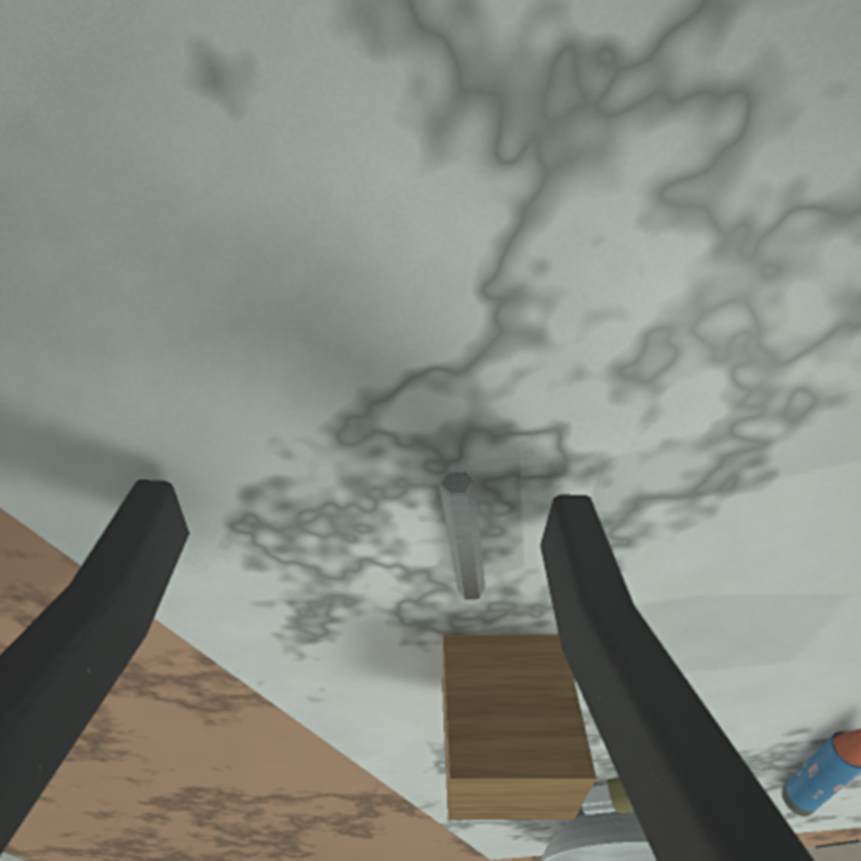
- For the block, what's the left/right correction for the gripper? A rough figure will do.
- 4 cm to the right
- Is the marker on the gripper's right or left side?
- right
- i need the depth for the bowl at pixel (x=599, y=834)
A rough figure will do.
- about 28 cm
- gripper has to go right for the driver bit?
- yes
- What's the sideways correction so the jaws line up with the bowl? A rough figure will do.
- 11 cm to the right
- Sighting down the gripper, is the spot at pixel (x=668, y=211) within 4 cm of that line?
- no
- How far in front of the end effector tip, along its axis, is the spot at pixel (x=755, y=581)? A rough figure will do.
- about 1 cm
